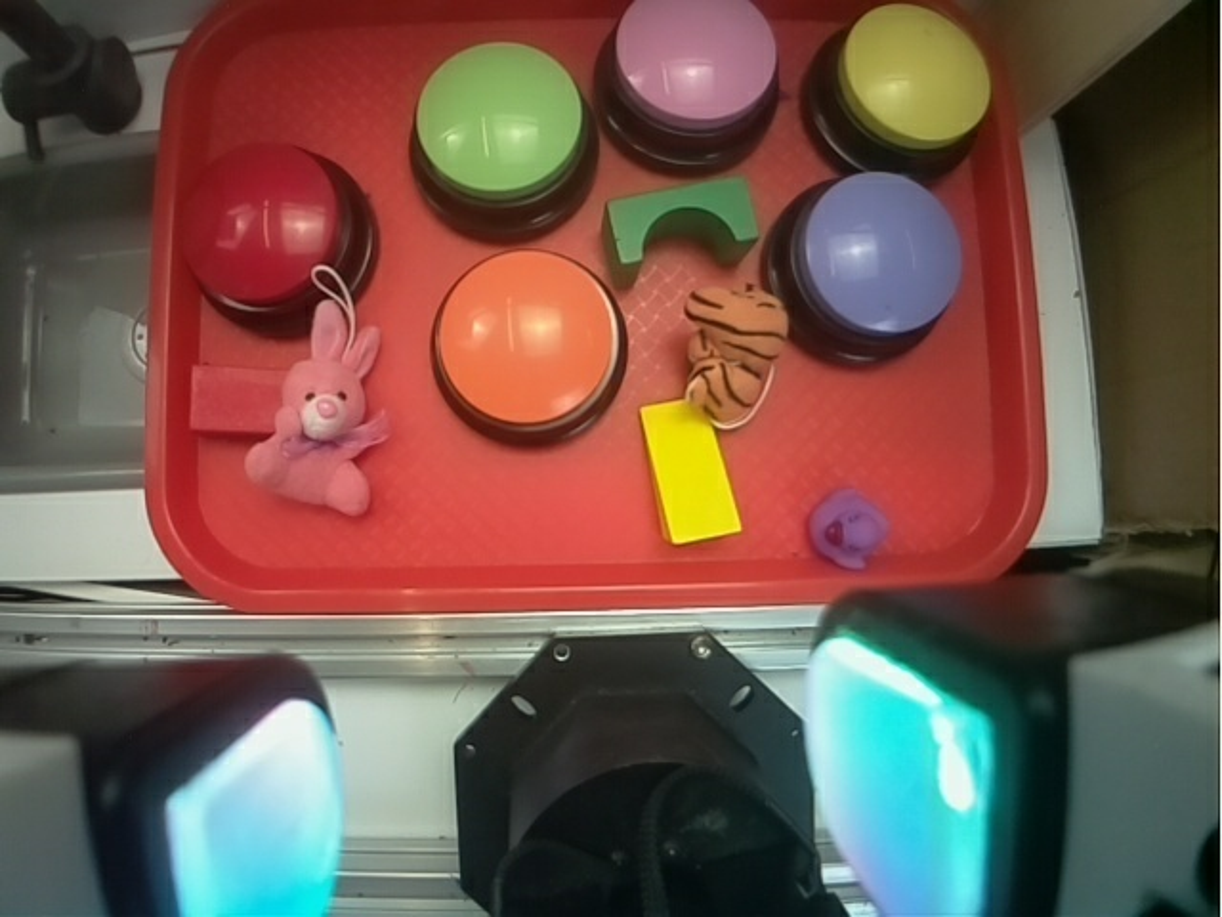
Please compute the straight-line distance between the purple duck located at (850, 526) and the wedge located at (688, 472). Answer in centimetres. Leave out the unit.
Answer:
7.6
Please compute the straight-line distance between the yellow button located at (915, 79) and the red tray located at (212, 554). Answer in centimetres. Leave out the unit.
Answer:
37.9
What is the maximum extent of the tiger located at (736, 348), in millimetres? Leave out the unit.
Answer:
59
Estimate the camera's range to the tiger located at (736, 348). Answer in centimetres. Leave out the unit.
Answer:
26.1
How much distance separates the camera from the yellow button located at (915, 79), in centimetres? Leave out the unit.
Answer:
26.1
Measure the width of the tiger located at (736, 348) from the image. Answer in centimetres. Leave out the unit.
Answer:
3.7
